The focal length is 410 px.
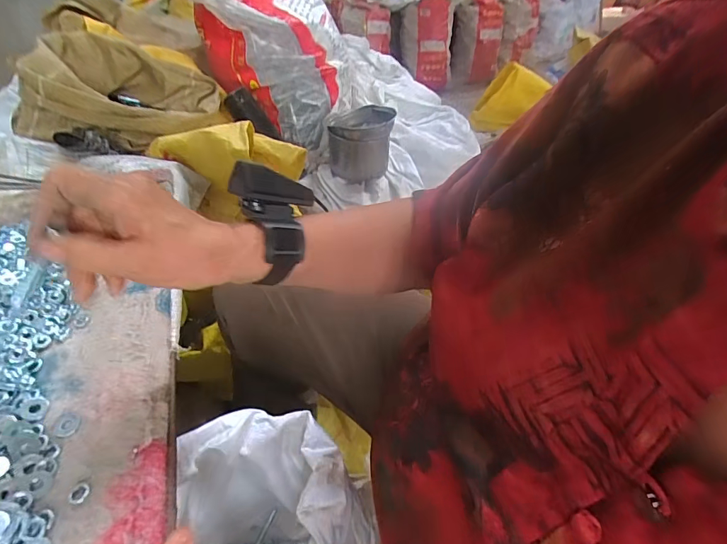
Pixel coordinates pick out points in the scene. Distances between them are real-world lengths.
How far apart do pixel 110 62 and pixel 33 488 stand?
0.72 metres

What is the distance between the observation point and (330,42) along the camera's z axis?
94.5cm

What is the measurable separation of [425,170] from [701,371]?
1.05m

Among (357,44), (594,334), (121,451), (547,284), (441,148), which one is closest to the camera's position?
(594,334)

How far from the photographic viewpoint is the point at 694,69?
0.606ft

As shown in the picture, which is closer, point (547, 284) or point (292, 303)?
point (547, 284)

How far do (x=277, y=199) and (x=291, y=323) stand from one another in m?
0.20

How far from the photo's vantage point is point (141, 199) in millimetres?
260

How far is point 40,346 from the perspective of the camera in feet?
1.22

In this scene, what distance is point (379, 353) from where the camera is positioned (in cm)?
50.3

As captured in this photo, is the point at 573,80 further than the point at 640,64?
Yes

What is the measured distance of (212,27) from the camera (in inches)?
32.07

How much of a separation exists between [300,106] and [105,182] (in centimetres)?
75.1

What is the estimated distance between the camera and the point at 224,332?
545mm

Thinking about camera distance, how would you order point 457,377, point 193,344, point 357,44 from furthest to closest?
point 357,44
point 193,344
point 457,377

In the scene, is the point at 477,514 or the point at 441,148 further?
the point at 441,148

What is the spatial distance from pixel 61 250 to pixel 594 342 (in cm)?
30.7

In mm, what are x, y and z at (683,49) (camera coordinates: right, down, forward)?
(147, -102, 188)

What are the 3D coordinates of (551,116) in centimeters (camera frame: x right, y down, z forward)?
(11.1, -9.2, 24.2)

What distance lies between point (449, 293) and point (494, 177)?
0.269 ft

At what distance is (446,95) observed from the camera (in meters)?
2.55

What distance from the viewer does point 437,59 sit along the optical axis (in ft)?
7.75

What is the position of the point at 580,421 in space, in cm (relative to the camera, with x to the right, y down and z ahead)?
(10.3, 7.1, 19.6)
